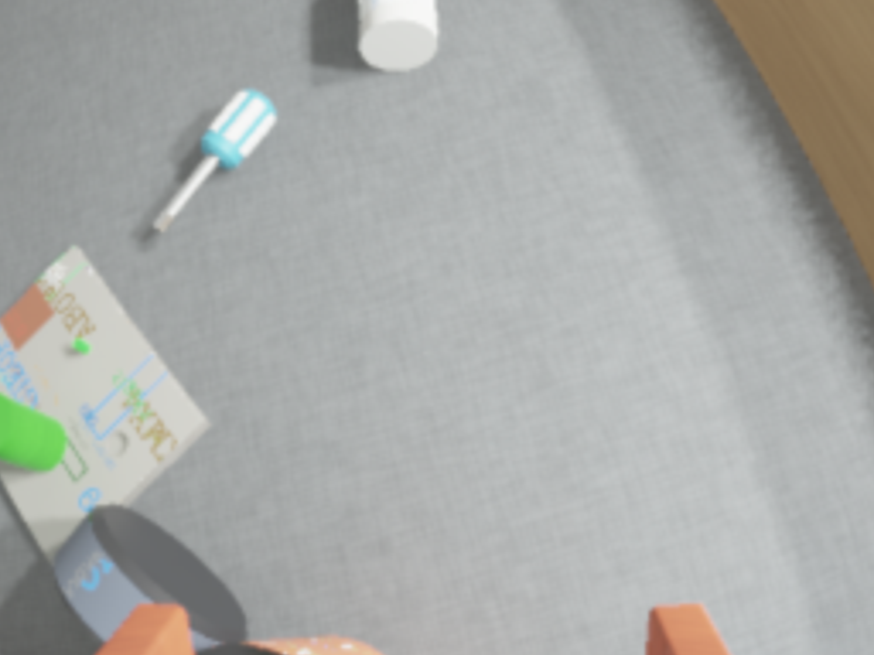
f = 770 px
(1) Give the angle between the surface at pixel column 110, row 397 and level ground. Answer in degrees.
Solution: 0
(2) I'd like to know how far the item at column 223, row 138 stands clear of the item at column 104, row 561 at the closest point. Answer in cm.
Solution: 15.2
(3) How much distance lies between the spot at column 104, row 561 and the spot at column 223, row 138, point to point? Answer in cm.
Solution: 23.2
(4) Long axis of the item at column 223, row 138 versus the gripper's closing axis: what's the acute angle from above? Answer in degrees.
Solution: 56
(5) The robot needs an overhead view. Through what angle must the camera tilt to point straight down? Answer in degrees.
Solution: 23
